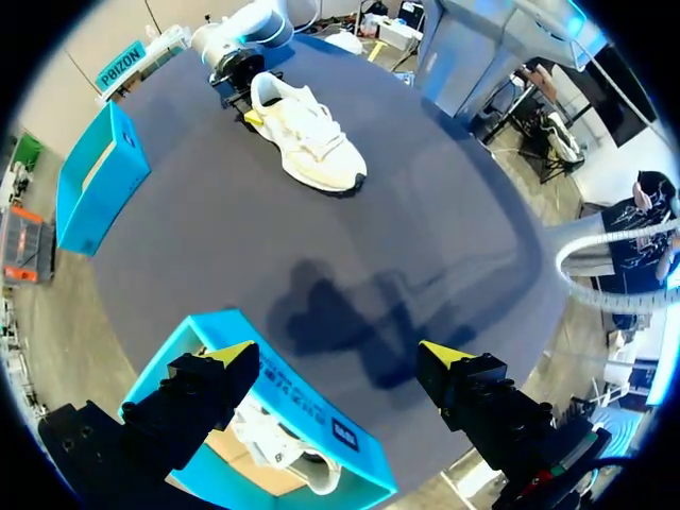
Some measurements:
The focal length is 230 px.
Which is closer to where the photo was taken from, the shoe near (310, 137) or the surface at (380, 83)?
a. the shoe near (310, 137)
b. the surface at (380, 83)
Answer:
a. the shoe near (310, 137)
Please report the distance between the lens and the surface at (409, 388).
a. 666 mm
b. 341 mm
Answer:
b. 341 mm
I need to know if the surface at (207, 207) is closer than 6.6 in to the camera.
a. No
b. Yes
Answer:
a. No
